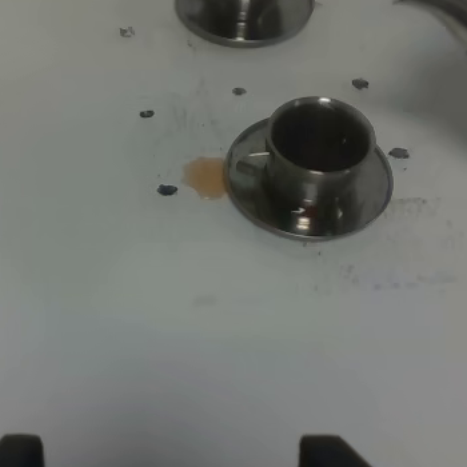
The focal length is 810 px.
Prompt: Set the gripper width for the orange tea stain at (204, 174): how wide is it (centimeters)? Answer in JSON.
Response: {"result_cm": 2.3}

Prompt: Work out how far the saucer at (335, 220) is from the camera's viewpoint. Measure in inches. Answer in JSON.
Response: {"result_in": 17.0}

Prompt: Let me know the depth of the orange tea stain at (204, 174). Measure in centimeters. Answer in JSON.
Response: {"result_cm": 46.3}

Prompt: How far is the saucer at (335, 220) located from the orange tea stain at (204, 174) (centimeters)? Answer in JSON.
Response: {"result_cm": 7.9}

